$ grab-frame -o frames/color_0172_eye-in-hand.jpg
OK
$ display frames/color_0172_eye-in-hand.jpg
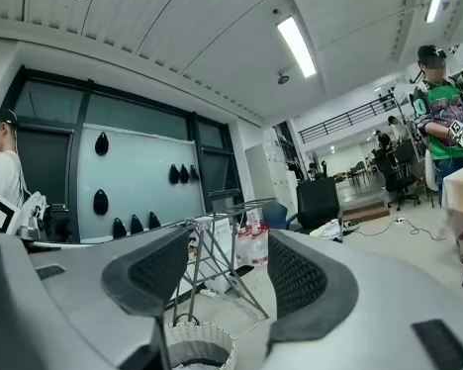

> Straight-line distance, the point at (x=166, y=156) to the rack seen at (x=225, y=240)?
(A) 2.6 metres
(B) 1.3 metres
B
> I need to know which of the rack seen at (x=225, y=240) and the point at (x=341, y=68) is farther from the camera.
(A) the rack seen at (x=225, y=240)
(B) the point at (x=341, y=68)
B
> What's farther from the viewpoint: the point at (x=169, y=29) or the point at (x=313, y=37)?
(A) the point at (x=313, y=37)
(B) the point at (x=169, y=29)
A
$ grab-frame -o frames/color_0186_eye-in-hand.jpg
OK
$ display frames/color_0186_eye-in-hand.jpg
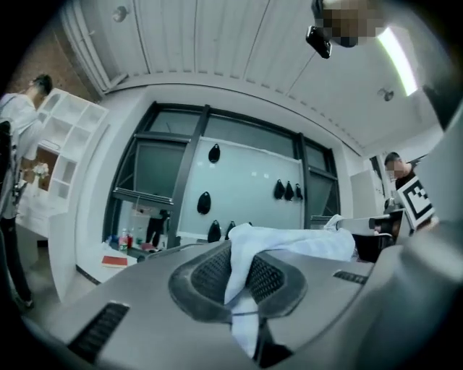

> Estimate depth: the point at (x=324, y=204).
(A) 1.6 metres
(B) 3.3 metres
A
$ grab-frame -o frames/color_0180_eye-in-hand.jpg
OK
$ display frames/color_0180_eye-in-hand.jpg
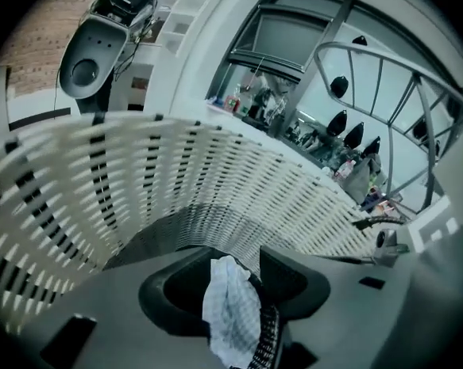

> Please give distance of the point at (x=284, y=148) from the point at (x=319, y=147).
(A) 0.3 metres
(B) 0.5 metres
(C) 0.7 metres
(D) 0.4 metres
D
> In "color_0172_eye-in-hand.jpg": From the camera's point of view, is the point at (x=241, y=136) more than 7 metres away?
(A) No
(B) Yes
A
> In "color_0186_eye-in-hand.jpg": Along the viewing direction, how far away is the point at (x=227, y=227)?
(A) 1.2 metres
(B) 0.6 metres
A
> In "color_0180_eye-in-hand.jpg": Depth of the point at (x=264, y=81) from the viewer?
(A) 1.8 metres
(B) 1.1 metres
B
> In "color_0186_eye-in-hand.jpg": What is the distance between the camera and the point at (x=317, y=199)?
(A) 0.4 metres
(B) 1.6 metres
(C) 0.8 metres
B
